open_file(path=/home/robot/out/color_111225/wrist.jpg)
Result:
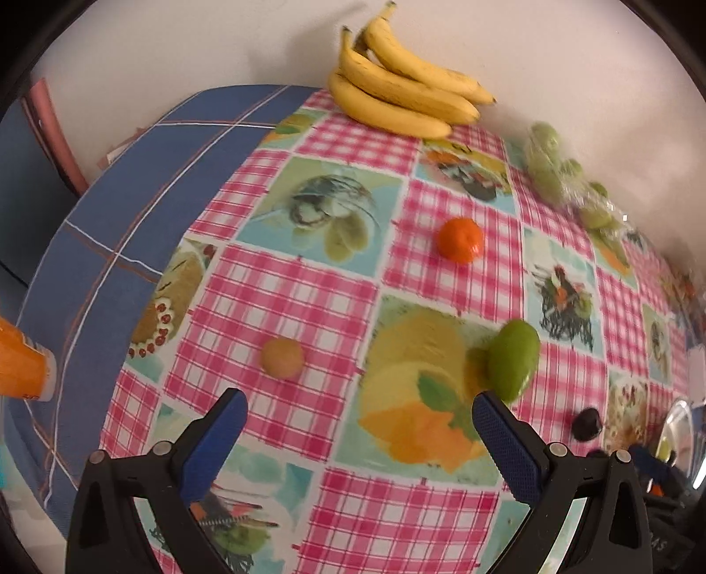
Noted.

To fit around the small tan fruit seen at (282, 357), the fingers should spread 2.8 centimetres.
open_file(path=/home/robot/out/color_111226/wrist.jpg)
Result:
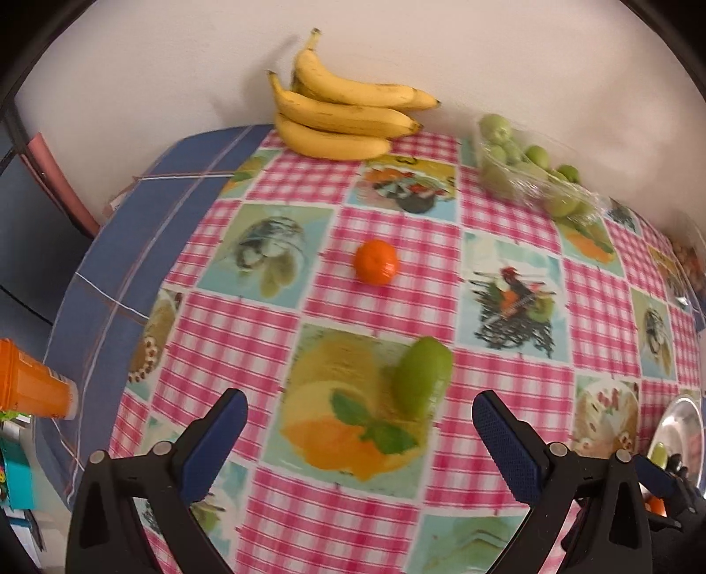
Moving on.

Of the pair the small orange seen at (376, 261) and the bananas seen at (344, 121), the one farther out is the bananas.
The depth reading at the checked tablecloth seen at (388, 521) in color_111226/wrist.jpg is 14.8 centimetres.
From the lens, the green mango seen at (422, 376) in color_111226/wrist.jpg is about 16.2 centimetres away.
